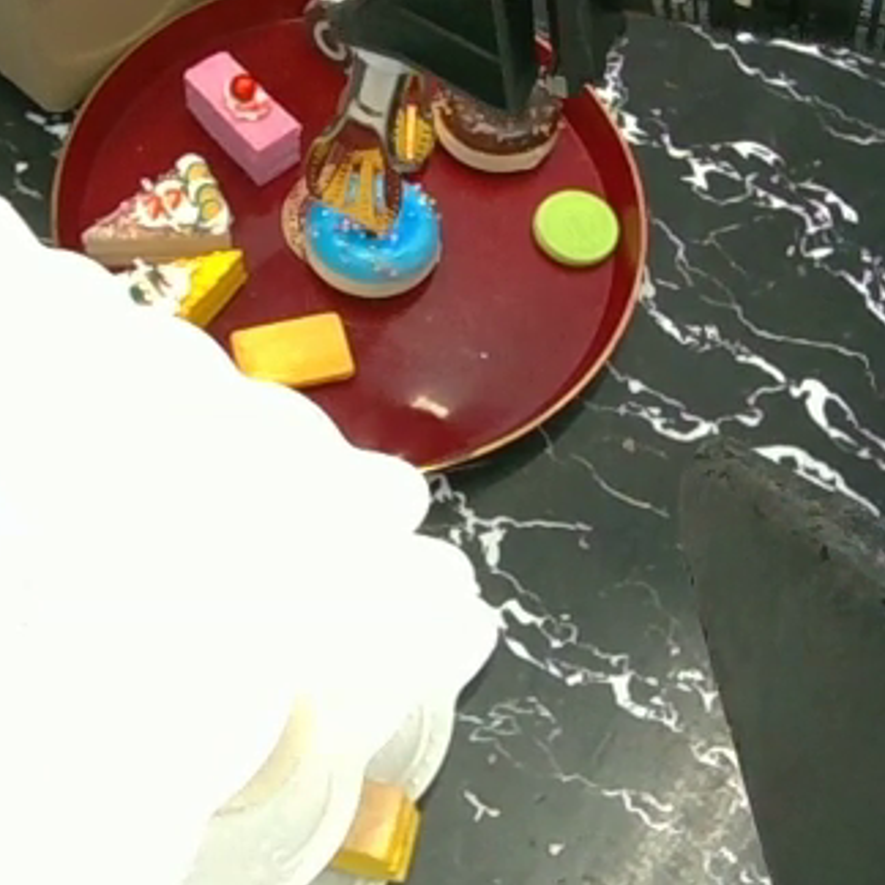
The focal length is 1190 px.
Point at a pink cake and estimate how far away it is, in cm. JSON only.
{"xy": [258, 132], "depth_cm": 60.7}
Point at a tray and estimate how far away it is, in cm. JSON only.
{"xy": [490, 342], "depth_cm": 59.4}
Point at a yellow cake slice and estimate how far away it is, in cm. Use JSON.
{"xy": [192, 282], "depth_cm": 56.5}
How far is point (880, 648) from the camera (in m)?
0.094
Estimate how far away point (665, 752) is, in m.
0.509
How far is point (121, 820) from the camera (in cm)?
24.7
